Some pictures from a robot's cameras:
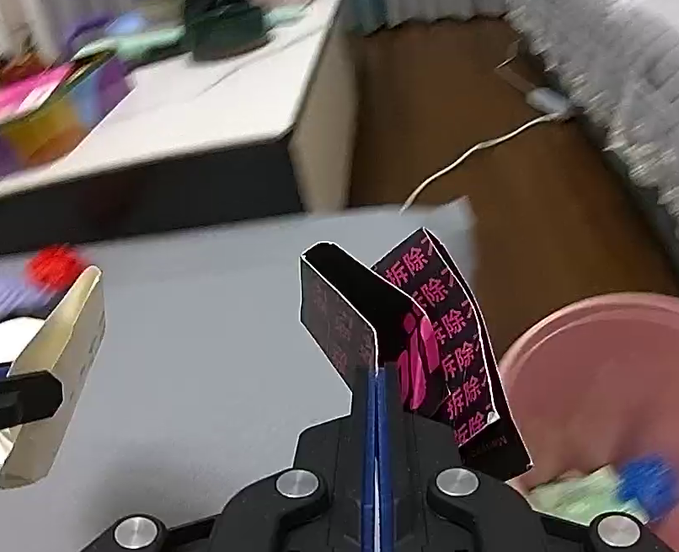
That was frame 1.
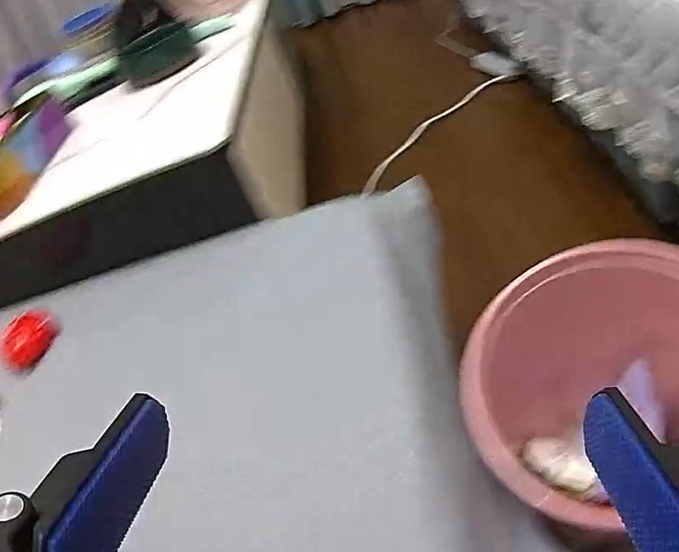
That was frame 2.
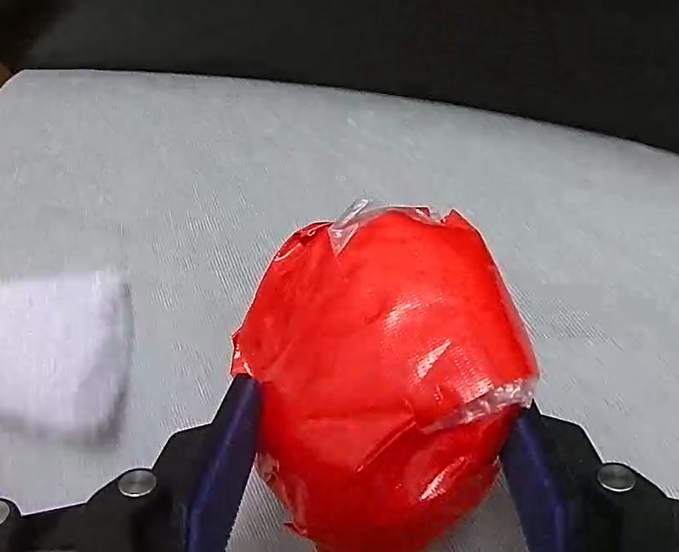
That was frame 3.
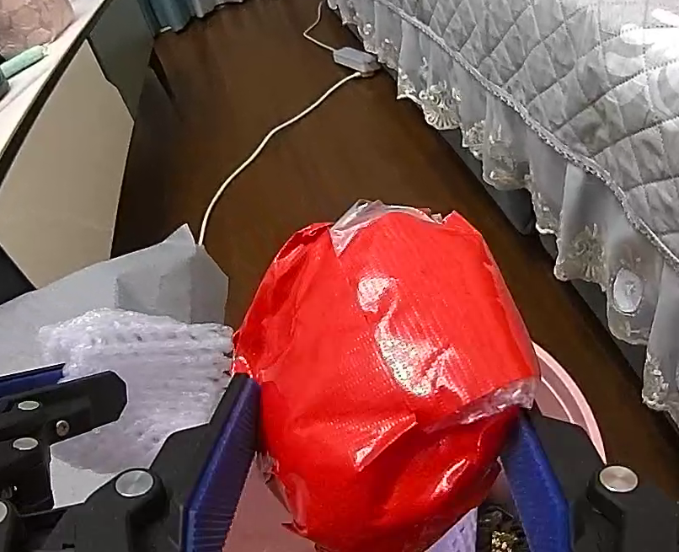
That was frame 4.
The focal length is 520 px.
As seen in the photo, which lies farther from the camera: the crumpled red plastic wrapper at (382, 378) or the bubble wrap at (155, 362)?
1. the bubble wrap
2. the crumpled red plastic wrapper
1
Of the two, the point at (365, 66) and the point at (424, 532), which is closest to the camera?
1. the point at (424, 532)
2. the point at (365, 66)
1
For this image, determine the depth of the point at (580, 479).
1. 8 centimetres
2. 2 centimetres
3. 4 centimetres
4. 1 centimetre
1
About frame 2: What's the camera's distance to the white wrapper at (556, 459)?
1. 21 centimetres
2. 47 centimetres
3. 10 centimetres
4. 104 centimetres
2
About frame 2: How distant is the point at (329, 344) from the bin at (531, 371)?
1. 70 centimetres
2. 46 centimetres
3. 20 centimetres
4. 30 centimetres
3
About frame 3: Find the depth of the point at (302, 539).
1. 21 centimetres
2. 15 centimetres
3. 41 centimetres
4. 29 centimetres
2
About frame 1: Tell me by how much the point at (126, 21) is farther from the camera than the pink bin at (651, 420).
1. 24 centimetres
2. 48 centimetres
2
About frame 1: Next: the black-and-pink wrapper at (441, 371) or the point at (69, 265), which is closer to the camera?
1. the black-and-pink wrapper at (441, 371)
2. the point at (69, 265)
1
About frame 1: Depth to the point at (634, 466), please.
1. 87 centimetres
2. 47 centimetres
2
